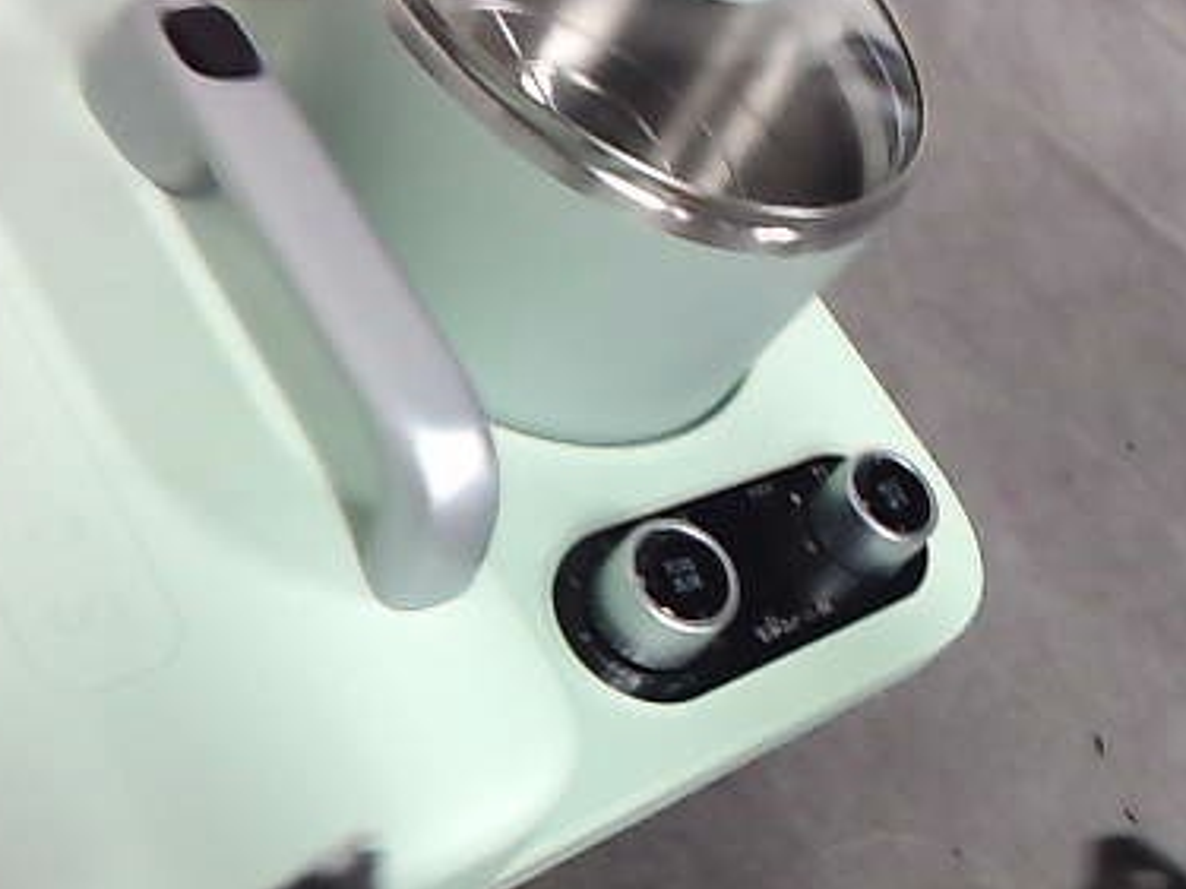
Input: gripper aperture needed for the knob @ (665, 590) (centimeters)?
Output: 3.7
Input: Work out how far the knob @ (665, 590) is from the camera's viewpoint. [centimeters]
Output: 34.5
